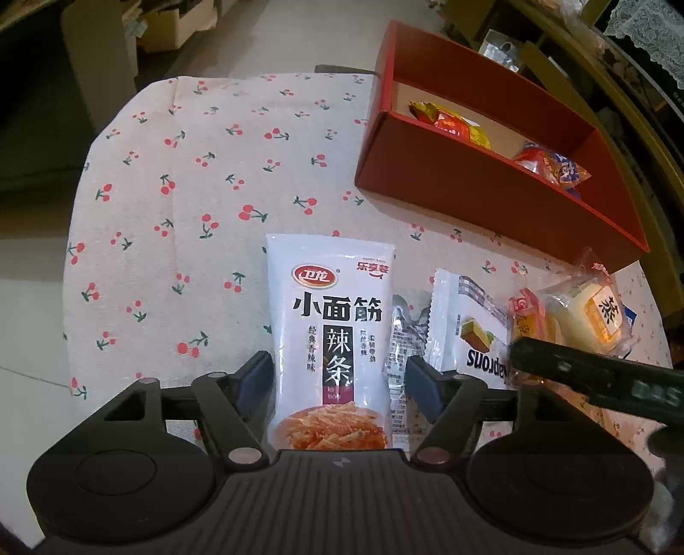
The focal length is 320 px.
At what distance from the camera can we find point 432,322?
158 mm

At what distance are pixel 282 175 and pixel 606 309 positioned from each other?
10.22 inches

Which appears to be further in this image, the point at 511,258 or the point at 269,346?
the point at 511,258

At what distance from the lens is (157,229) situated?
172mm

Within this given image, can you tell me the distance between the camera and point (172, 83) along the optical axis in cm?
20.6

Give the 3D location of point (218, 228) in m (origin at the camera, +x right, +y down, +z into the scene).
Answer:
(-0.075, -0.036, 0.185)

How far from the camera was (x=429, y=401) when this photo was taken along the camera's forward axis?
0.364 feet

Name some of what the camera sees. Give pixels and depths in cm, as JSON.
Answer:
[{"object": "white spicy-strip packet", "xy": [331, 342], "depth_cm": 14.2}, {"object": "silvery sachet", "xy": [400, 342], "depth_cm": 17.1}, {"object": "cherry-print tablecloth", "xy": [171, 192], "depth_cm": 18.4}, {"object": "white cake wrapper", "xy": [466, 337], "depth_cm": 15.6}]

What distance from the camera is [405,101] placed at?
274 millimetres

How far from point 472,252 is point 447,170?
2.61 inches

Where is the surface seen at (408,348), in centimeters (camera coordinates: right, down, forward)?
(3.7, 3.3, 17.0)

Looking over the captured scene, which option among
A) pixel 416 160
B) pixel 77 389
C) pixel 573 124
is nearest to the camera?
pixel 77 389

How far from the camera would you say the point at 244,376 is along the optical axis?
11.0 cm

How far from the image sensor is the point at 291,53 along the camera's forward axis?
743 mm

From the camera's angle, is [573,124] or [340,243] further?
[573,124]

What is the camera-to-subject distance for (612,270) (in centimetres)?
24.0

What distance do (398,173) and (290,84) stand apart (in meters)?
0.146

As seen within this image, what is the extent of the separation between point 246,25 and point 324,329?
115.7 cm
